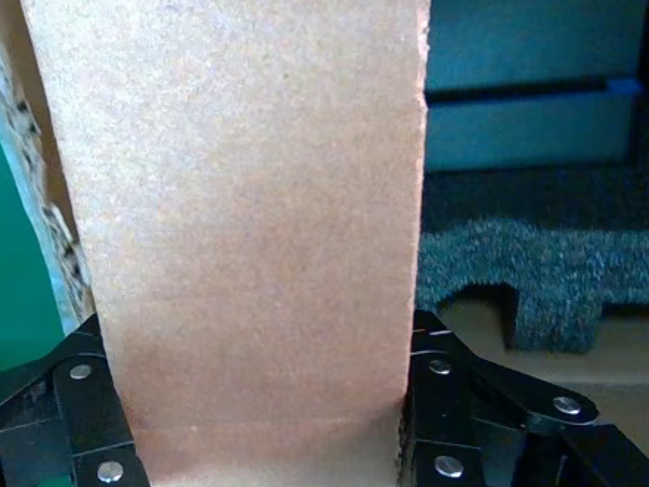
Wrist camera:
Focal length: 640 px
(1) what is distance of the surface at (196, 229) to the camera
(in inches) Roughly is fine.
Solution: 4 inches
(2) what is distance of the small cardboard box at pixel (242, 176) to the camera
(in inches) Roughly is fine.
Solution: 4 inches
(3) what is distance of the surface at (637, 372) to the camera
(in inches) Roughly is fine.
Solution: 14 inches
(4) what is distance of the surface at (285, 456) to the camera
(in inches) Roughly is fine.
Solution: 5 inches
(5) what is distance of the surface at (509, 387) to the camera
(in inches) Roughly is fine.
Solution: 5 inches
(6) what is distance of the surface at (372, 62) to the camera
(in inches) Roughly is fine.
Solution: 4 inches
